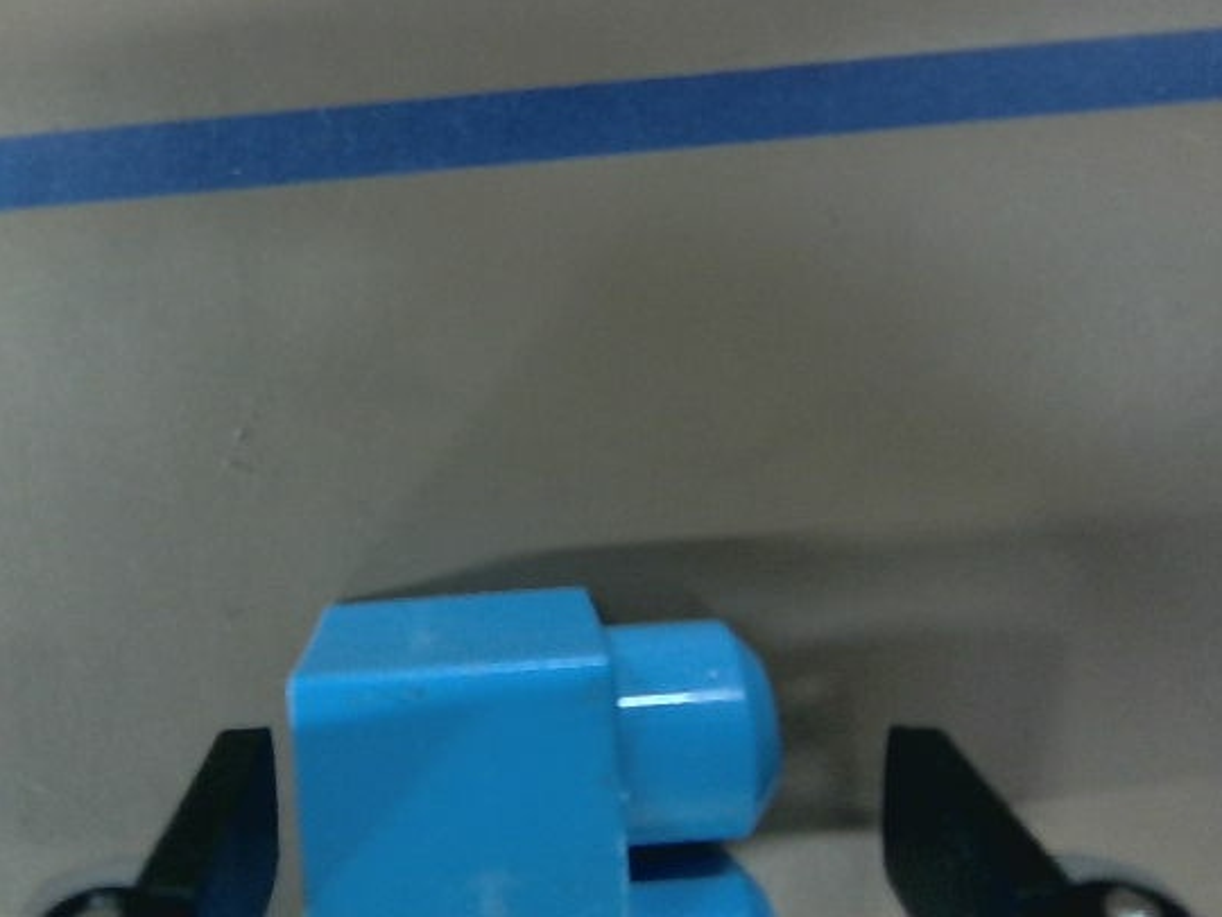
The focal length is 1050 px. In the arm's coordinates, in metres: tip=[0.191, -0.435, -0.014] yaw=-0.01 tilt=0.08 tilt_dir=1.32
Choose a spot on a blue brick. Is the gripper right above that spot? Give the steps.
Blue brick: pixel (458, 759)
Going straight down, the gripper lands at: (589, 754)
Error right in the image ≈ -0.018 m
Error up in the image ≈ 0.016 m
Image right, in the arm's axes = (cos(yaw), sin(yaw)) = (cos(-0.01), sin(-0.01)) = (1.000, -0.010)
Image up, in the arm's axes = (-sin(yaw), cos(yaw)) = (0.010, 1.000)
Move = error right × image right + error up × image up = -0.018 × (1.000, -0.010) + 0.016 × (0.010, 1.000) = (-0.018, 0.016) m
Goal = tip + move = (0.191, -0.435) + (-0.018, 0.016) = (0.173, -0.419) m
Distance to move = √((-0.018)² + 0.016²) = 0.024 m
Lined up (within 0.02 m)? 0.024 ≥ 0.02, so no
